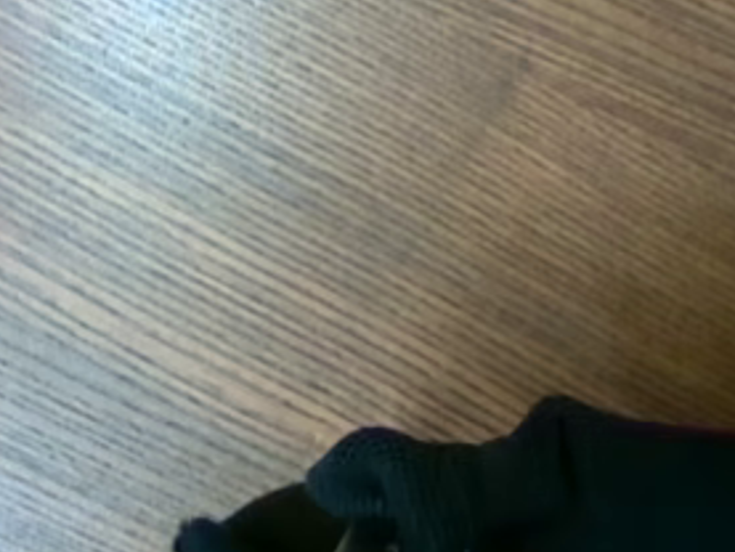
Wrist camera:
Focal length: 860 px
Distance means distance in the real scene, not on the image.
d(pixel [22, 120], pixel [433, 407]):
108 mm
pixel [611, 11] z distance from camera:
176 mm
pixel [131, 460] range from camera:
194 mm
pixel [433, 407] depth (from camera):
187 mm
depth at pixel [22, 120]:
190 mm
